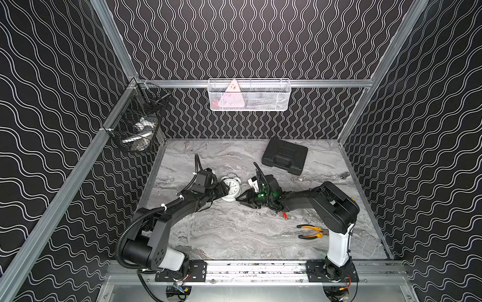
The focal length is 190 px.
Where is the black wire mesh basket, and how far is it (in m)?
(133, 126), 0.857 m
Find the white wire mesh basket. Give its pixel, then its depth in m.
(224, 94), 0.915 m
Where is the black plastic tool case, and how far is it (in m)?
(279, 153), 1.084 m
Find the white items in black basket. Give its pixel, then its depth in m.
(143, 128), 0.880 m
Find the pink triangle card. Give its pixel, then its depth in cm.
(232, 97), 91.5 cm
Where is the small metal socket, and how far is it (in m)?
(347, 173), 1.032 m
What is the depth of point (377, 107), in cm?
94.5
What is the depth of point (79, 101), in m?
0.62
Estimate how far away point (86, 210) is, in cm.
65.5
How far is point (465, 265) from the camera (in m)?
0.55
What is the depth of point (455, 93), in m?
0.57
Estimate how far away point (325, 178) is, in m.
1.05
